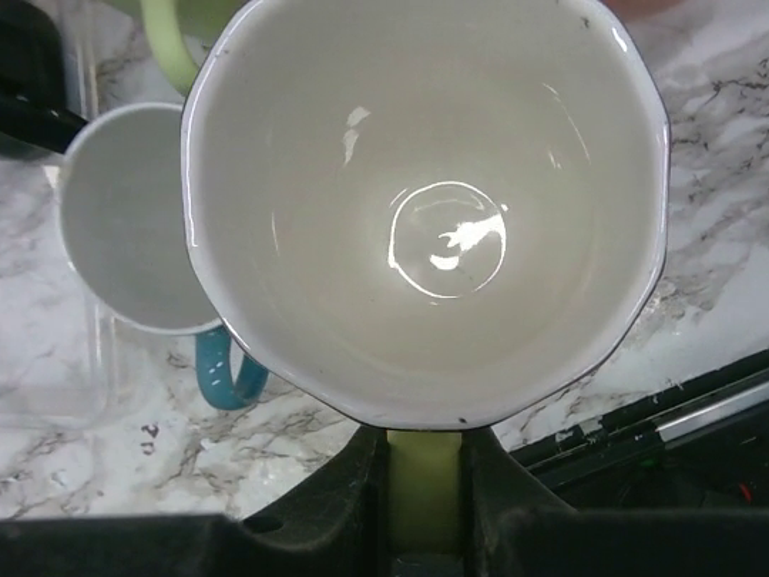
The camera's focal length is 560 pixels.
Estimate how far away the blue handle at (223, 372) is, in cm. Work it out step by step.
Actual span ~ 3.4 cm
Endpoints: (195, 344), (253, 402)
Apparent span = sqrt((253 - 195)**2 + (402 - 344)**2) = 82 px
Distance = focal length * actual span / apparent span = 560 * 3.4 / 82 = 23.2 cm
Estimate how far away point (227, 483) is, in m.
0.329
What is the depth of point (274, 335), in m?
0.098
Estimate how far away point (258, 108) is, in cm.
9.5
